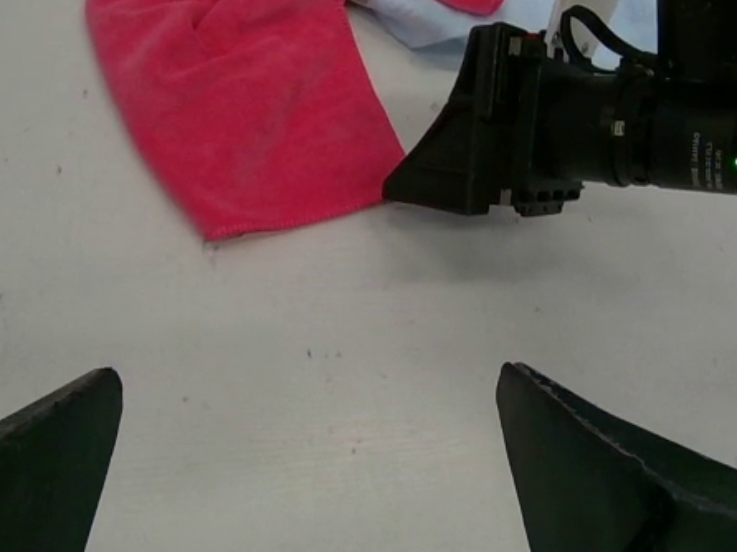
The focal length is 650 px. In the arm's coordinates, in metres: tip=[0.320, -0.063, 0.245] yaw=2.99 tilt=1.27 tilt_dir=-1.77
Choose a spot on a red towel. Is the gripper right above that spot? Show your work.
Red towel: at (233, 68)
Going straight down, the gripper lands at: (258, 483)
Offset right in the picture ~ -0.032 m
Offset up in the picture ~ 0.268 m
Picture right, in the arm's axes = (cos(yaw), sin(yaw)) = (cos(2.99), sin(2.99)) = (-0.989, 0.151)
Picture up, in the arm's axes = (-sin(yaw), cos(yaw)) = (-0.151, -0.989)
Move = offset right * picture right + offset up * picture up = -0.032 * (-0.989, 0.151) + 0.268 * (-0.151, -0.989) = (-0.009, -0.270) m
Target = tip + move = (0.320, -0.063) + (-0.009, -0.270) = (0.311, -0.333) m
Length of the move = sqrt((-0.009)**2 + (-0.270)**2) = 0.270 m
Lined up (within 0.02 m)? 0.270 >= 0.02, so no
